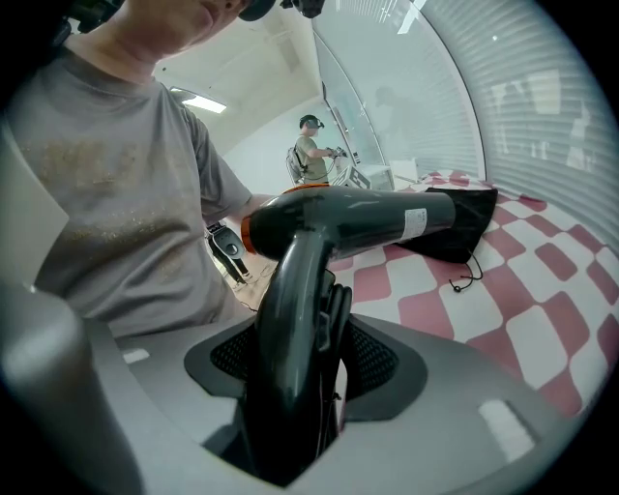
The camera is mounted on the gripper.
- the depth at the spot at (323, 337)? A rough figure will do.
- 8 cm
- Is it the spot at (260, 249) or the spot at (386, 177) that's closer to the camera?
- the spot at (260, 249)
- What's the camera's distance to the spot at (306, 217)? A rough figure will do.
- 10 cm
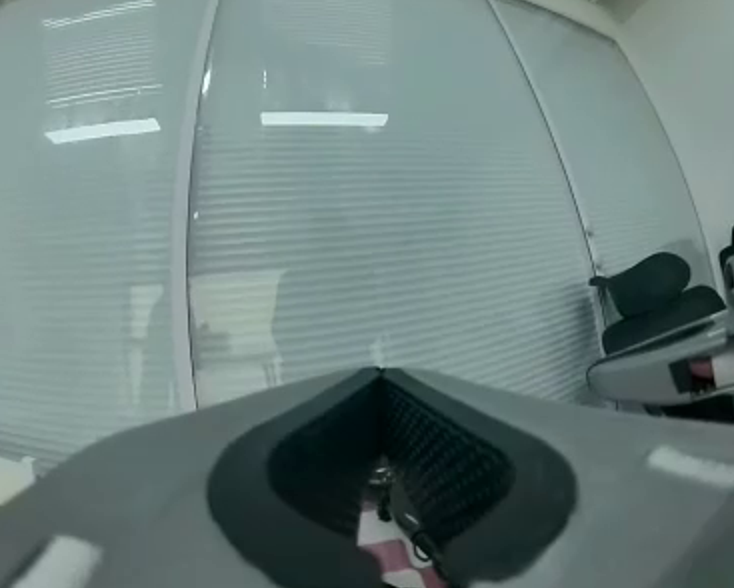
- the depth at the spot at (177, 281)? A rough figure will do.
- 55 cm
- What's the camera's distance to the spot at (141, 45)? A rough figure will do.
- 52 cm
